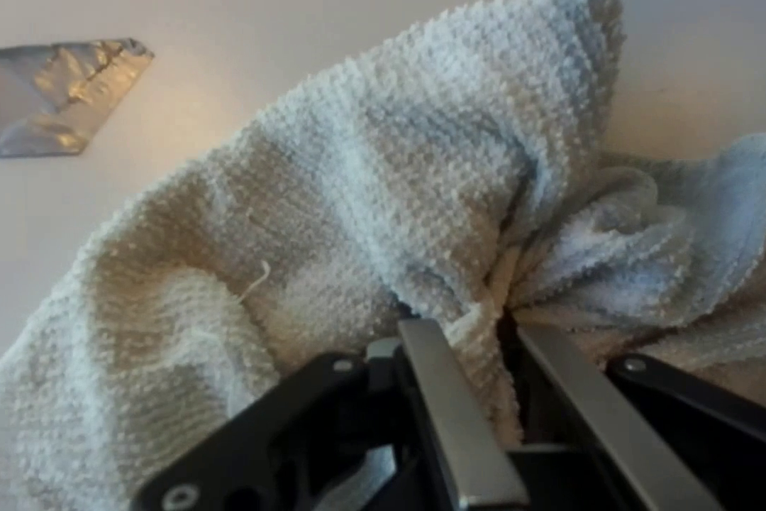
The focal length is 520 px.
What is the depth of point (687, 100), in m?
0.182
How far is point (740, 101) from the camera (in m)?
0.183
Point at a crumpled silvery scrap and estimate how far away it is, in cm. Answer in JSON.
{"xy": [45, 100], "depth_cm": 17.6}
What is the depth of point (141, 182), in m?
0.176
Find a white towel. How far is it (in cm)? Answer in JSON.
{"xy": [328, 199], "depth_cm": 14.1}
